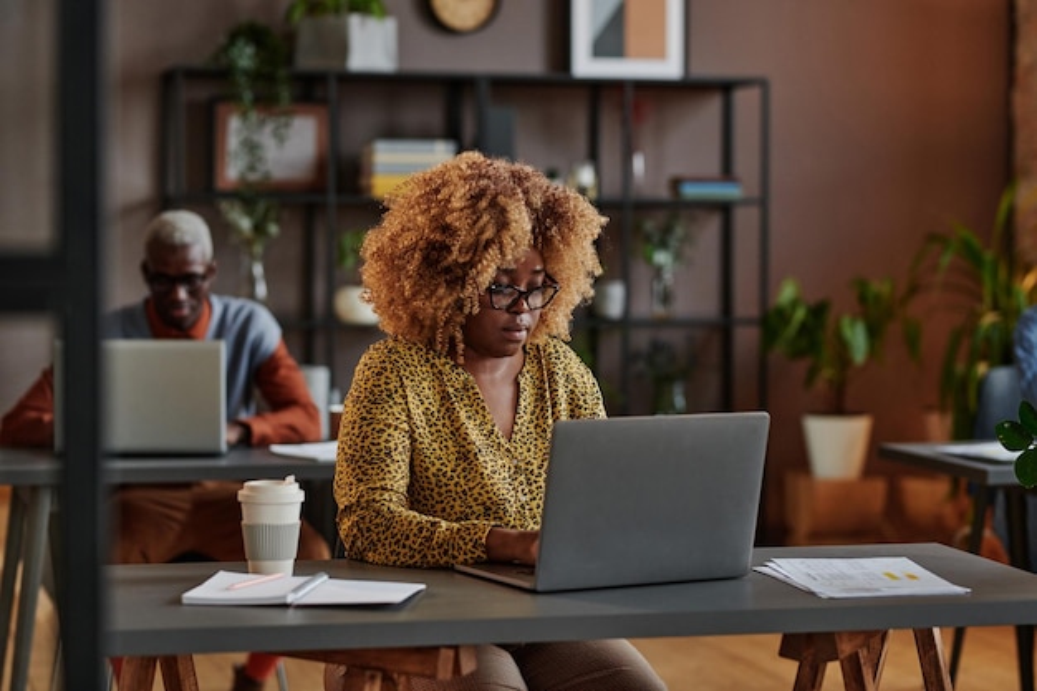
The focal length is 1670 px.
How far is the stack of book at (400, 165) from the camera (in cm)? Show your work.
Endpoints: (366, 193), (455, 141)
Physical size ≈ 37.5 cm
Apparent size = √((455 - 366)² + (193 - 141)²) = 103 px
Depth = focal length × physical size / apparent size = 1670 × 37.5 / 103 = 608.0 cm
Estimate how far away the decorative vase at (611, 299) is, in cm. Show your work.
Endpoints: (610, 279), (610, 319)
Physical size ≈ 15.5 cm
Apparent size = 319 - 279 = 40 px
Depth = focal length × physical size / apparent size = 1670 × 15.5 / 40 = 647.1 cm
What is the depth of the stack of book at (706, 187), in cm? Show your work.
Endpoints: (670, 188), (743, 190)
Physical size ≈ 27.5 cm
Apparent size = √((743 - 670)² + (190 - 188)²) = 73 px
Depth = focal length × physical size / apparent size = 1670 × 27.5 / 73 = 629.1 cm
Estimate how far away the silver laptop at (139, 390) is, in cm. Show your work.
Endpoints: (54, 397), (225, 397)
Physical size ≈ 37.6 cm
Apparent size = 225 - 54 = 171 px
Depth = focal length × physical size / apparent size = 1670 × 37.6 / 171 = 367.2 cm
